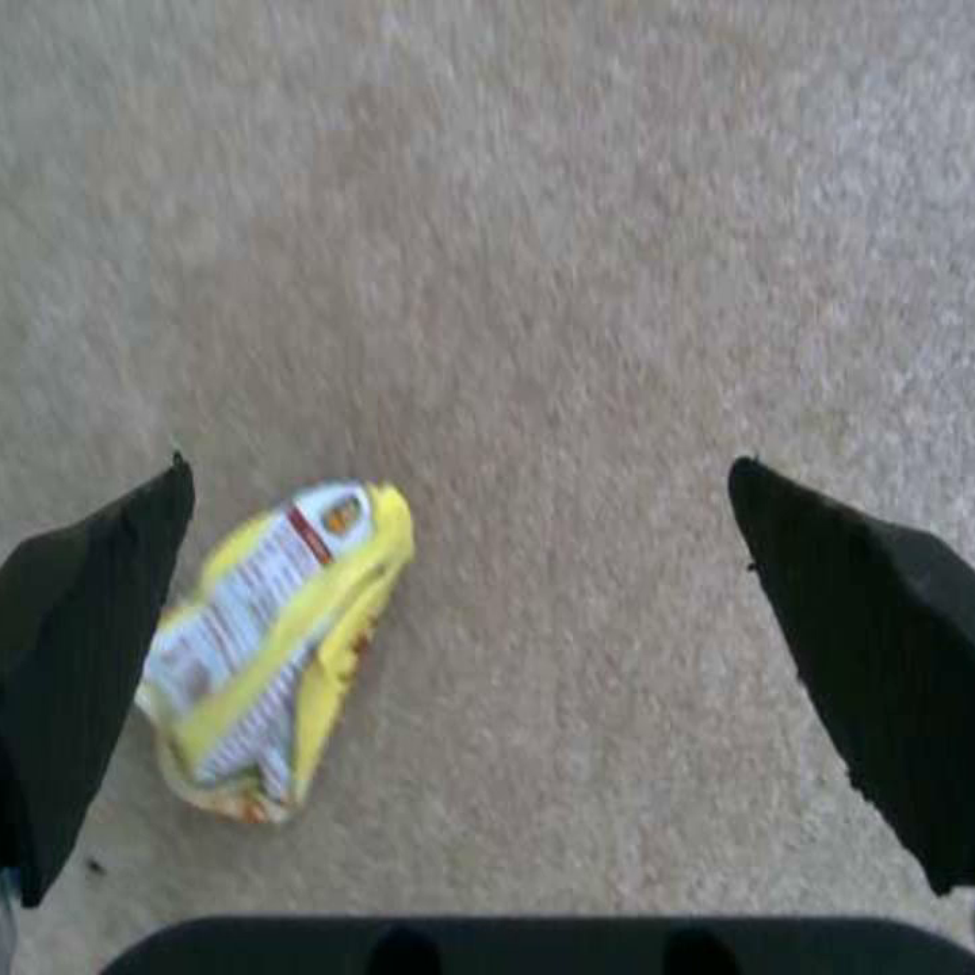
### To pick up the packet, how wide is it across? Answer in centimeters.
5.8

### Camera-to-packet range? Answer in centimeters.
21.4

